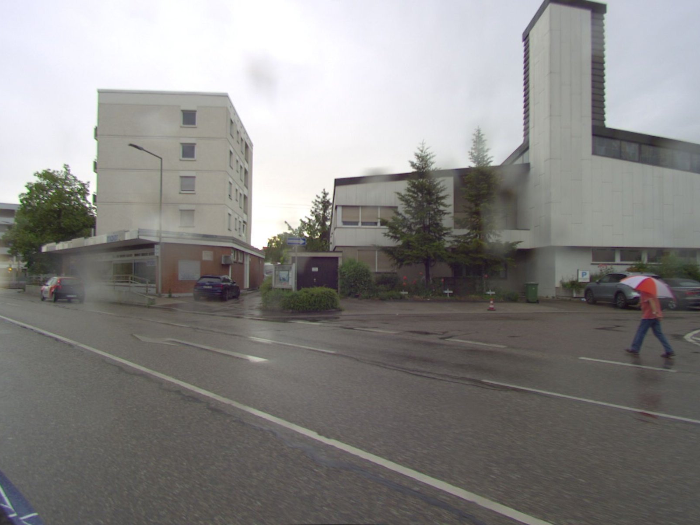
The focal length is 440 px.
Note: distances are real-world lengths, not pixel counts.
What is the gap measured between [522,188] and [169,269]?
76.7 feet

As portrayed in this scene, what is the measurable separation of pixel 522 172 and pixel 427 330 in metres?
20.3

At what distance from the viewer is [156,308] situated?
21.4 meters

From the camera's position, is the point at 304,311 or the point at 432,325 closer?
the point at 432,325

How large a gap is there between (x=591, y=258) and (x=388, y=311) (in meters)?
15.3

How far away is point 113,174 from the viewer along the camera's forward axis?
36.1 meters

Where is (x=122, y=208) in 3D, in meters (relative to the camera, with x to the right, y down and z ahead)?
(-19.04, -4.45, 36.05)

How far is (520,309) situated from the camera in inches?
760

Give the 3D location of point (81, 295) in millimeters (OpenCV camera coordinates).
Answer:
(-15223, 1835, 24416)

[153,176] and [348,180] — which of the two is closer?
[348,180]

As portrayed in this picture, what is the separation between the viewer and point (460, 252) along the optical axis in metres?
25.6

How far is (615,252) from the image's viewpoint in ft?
101

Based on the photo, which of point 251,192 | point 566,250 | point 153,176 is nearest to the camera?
point 566,250

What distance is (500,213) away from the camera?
24462 millimetres

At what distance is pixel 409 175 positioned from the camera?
27742mm

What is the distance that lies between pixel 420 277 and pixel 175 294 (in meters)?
15.4

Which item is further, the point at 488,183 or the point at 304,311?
the point at 488,183

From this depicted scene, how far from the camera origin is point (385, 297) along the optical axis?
23145 mm

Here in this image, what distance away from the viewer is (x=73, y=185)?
168 feet

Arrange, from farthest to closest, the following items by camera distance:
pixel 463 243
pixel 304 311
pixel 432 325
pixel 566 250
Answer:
pixel 566 250 → pixel 463 243 → pixel 304 311 → pixel 432 325

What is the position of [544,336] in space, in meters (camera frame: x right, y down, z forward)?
(4.90, 1.82, 11.16)

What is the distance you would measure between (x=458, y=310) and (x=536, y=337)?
26.2ft

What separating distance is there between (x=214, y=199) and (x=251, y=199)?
14.4 meters
